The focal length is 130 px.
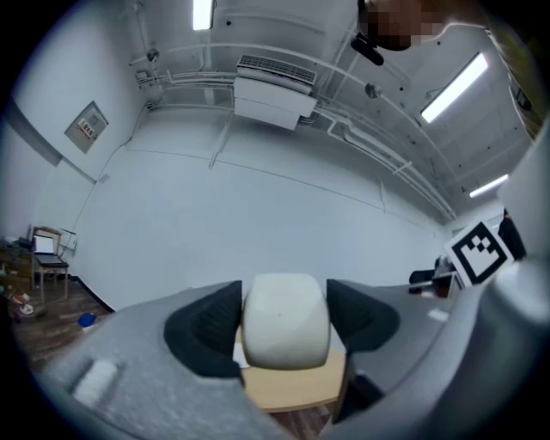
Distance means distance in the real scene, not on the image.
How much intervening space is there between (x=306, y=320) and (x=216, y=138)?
183.6 cm

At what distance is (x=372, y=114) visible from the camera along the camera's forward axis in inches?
54.41

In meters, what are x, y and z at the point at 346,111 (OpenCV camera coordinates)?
(0.978, -1.535, 1.384)

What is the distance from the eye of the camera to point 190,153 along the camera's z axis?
4.029 feet

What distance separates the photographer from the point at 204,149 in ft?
4.187

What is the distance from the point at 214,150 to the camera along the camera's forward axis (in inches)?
50.68

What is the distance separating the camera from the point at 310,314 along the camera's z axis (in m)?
0.066

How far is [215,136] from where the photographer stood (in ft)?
4.487

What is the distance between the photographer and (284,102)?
1238 millimetres

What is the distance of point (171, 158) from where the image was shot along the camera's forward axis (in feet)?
3.840

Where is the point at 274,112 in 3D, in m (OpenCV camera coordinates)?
(-0.037, -1.376, 1.377)

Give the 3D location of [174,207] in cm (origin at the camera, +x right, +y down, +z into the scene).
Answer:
(-95.5, -11.4, 102.3)

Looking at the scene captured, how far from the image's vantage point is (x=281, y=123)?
1518mm

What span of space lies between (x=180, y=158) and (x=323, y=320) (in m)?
1.758
